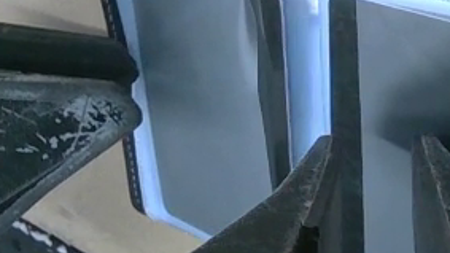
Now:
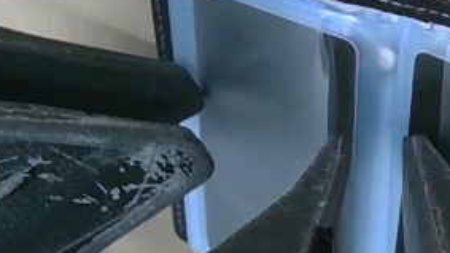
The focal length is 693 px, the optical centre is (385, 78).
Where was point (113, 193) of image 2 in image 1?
[52, 142]
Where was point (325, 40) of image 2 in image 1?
out of view
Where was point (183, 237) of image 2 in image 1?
[142, 210]
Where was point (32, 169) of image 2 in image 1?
out of view
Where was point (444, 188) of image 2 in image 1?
on the gripper
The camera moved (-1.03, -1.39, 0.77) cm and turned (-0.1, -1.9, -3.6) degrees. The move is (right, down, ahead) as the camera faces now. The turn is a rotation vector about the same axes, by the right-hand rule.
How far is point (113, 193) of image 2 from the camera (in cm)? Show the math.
Match in image 1: (52, 142)
Lens distortion: small
Without the rotation = (52, 142) rotated by (0.1, 1.9, 3.6) degrees = (77, 120)
Parallax in y = 120 − 193 = -73 px
Pixels from centre = 120 − 78 = 42 px
Depth = (focal length × move down − pixels from centre × move ahead) / parallax = (693 × (-1.39) − 42 × 0.77) / (-73) = (-963.27 − 32.34) / (-73) = -995.61 / (-73) = 13.6 cm
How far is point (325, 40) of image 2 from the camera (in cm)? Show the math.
Match in image 1: out of view, so can't triangulate
Depth by eye ≈ 15.8 cm
